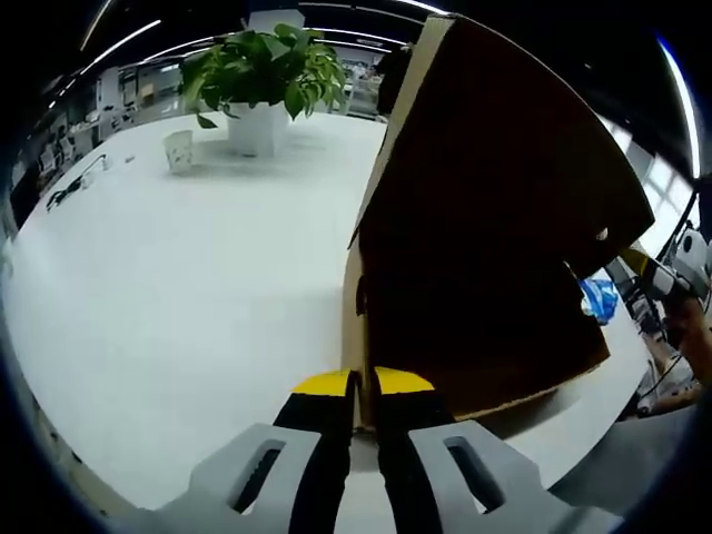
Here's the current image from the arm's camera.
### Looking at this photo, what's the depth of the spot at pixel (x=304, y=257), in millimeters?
I'd say 269 millimeters.

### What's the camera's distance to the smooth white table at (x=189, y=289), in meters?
Roughly 0.201 meters from the viewpoint.

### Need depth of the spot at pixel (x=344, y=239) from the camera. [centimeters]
About 30.5 centimeters.

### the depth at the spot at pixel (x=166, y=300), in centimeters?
I'd estimate 18.3 centimeters.

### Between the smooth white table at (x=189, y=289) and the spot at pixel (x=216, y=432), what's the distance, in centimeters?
Best guess: 15.0 centimeters.

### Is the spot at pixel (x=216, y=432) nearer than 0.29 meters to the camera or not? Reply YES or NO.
YES.

